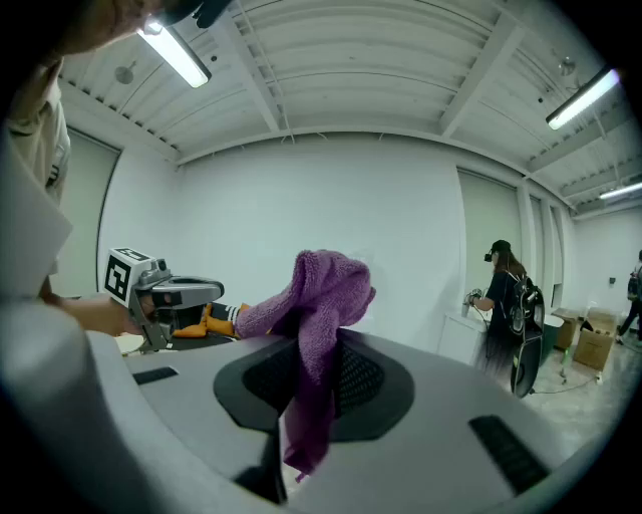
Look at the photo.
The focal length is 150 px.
Input: I want to know how far the spot at pixel (456, 182) is from the camera.
Output: I'd say 4.9 feet.
Input: Need depth of the spot at pixel (194, 170) from the camera.
Output: 6.1 feet.
Input: distance camera the cloth seen at (319, 330)
If it isn't there, say "null".
Output: The cloth seen at (319, 330) sits about 0.3 feet away.
